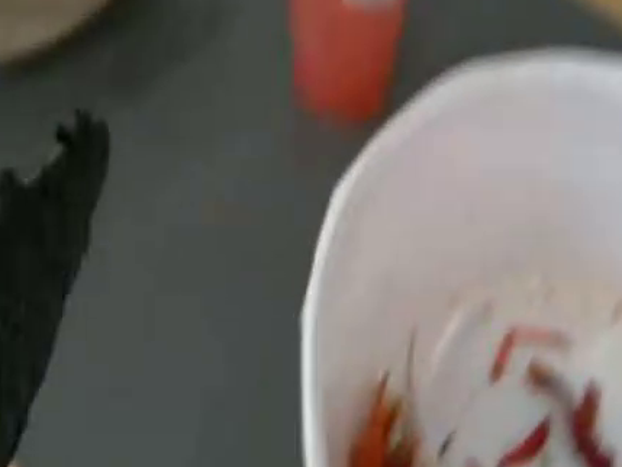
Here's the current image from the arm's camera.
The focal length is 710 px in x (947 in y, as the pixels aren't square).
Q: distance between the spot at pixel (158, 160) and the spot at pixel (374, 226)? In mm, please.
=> Somewhere around 149 millimeters.
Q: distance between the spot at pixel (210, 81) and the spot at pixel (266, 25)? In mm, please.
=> Somewhere around 47 millimeters.
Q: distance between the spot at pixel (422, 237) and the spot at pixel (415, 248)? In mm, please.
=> Somewhere around 5 millimeters.
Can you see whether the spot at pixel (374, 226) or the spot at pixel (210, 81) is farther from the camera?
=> Looks like the spot at pixel (210, 81).
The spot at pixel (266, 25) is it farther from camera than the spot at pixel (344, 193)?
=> yes
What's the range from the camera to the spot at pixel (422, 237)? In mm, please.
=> It's 303 millimeters away.
